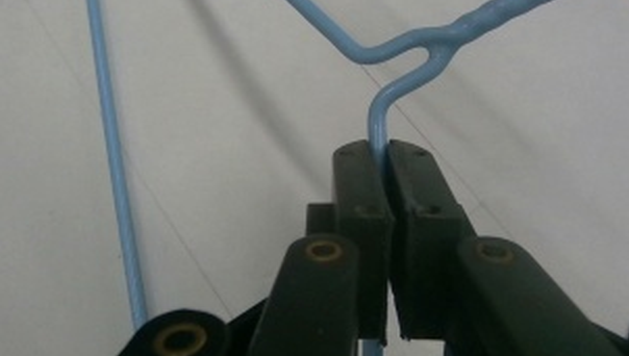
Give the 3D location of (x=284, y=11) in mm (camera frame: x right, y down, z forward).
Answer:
(-12, -69, 184)

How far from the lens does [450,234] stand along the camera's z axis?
7.2 cm

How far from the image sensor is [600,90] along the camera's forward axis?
0.569ft

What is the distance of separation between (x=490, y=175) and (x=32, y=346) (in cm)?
16.3

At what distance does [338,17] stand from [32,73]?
12.1 centimetres

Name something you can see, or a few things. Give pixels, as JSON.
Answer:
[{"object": "hanger", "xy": [509, 1]}]

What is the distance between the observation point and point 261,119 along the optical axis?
170mm

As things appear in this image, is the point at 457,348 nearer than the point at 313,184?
Yes

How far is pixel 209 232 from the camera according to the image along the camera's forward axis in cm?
15.8

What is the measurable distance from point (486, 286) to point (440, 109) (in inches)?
4.71

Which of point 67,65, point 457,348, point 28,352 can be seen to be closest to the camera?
point 457,348

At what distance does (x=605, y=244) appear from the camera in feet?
0.510

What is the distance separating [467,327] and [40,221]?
0.149m

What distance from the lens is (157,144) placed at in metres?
0.168

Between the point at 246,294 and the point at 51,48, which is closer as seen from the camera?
the point at 246,294

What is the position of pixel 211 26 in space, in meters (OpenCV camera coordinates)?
(-0.041, -0.062, 0.182)

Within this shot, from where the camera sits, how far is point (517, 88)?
17.4 centimetres

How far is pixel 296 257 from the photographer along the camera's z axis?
0.067 metres
